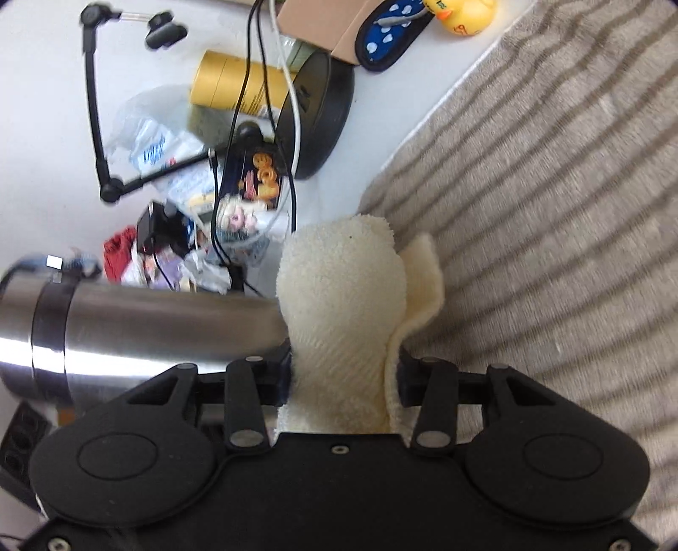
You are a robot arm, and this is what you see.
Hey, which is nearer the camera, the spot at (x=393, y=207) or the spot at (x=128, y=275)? Should be the spot at (x=393, y=207).
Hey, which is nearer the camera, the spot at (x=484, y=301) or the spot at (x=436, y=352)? Should be the spot at (x=484, y=301).
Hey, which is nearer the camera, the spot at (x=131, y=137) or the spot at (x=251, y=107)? Should be the spot at (x=131, y=137).
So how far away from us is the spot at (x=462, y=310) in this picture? It's about 143 mm away.
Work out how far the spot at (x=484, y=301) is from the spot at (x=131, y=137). Looks like 392 mm.
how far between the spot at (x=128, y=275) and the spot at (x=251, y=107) They're about 420 mm apart.
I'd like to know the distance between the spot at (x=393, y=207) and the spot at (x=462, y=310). Roughly 84 mm in a straight line.
